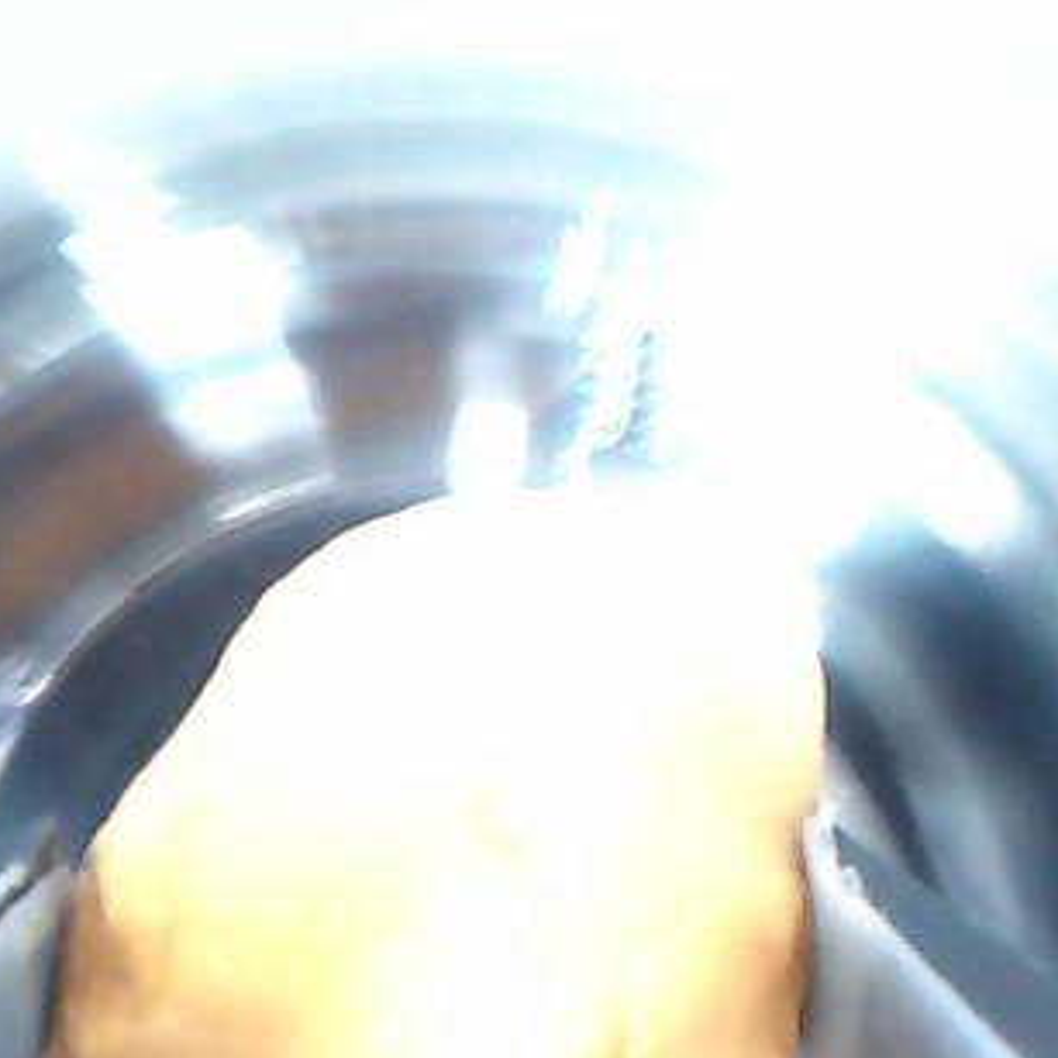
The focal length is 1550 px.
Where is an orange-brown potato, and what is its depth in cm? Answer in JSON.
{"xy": [435, 949], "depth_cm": 10.9}
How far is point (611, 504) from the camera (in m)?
0.141
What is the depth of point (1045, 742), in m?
0.257
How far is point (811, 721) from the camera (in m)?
0.139
